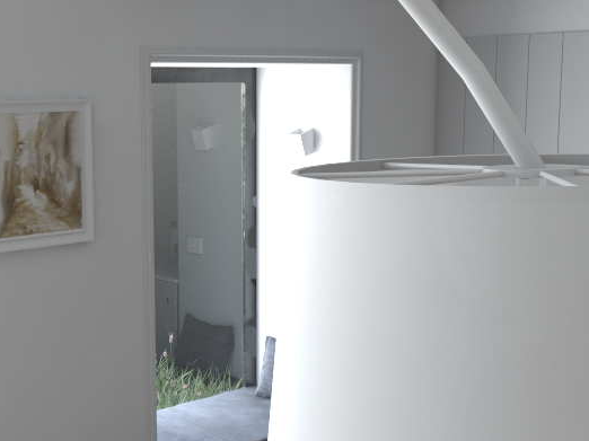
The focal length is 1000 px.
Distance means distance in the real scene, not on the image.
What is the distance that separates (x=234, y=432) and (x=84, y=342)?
0.99 m

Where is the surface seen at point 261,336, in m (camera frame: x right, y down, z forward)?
(-0.16, 0.55, 4.73)

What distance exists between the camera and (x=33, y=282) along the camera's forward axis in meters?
3.18

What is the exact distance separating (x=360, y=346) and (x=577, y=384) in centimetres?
15

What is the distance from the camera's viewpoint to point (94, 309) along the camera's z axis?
3.36m

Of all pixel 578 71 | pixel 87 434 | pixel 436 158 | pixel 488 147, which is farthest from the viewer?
pixel 488 147

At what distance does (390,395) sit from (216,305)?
3.91 metres

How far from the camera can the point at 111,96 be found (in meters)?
3.33

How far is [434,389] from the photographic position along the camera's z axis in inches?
26.3

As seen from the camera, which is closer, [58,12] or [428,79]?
[58,12]

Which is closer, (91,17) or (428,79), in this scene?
(91,17)

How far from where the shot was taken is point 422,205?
2.21 feet

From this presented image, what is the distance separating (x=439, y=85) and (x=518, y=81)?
15.9 inches

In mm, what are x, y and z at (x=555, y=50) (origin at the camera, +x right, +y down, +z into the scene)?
(1048, -688, 4155)

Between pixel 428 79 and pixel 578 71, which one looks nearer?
pixel 578 71

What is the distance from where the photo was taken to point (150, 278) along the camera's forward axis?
11.5 feet

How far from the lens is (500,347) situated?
0.65 m

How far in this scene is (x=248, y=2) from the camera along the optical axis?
12.2ft

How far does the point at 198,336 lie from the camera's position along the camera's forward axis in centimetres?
450

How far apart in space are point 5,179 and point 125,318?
27.5 inches

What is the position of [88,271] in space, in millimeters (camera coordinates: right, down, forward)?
(-697, 172, 3330)

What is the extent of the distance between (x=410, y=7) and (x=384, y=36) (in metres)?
3.55

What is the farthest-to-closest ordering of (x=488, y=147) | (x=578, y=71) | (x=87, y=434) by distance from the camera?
(x=488, y=147)
(x=578, y=71)
(x=87, y=434)
